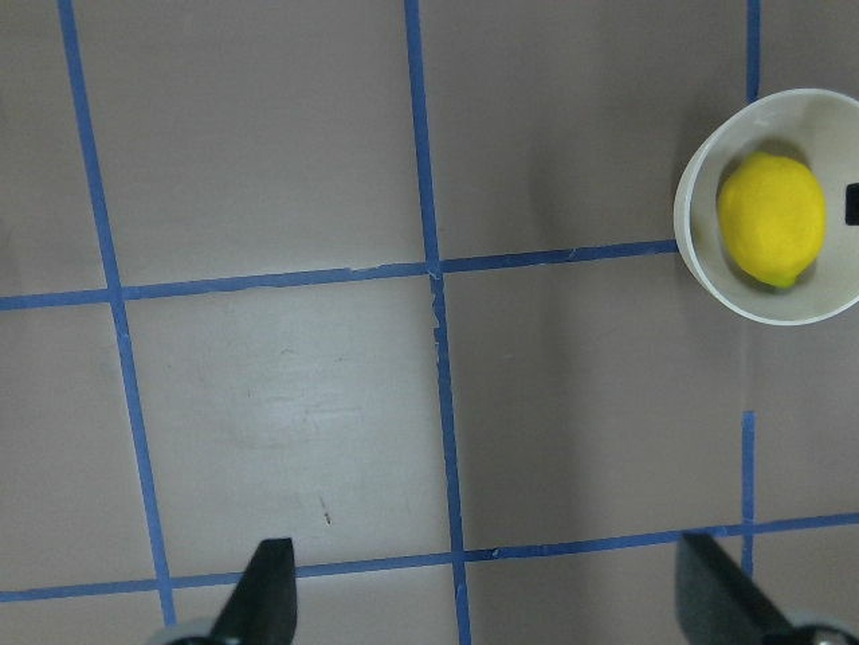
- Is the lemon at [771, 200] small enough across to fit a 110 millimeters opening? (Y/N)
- Y
